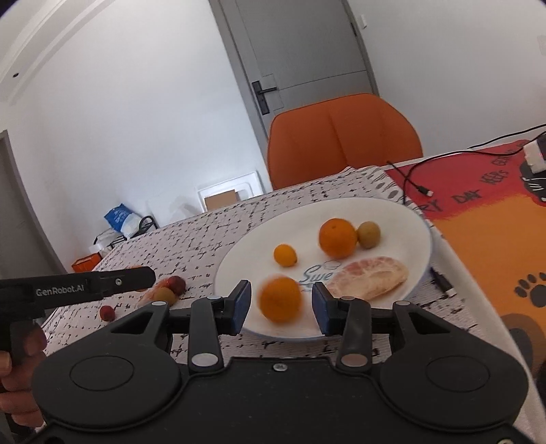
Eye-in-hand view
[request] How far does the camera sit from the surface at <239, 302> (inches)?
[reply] 4.1
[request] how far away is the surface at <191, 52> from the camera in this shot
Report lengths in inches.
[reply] 53.8
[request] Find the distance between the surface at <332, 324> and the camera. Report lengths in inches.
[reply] 3.6
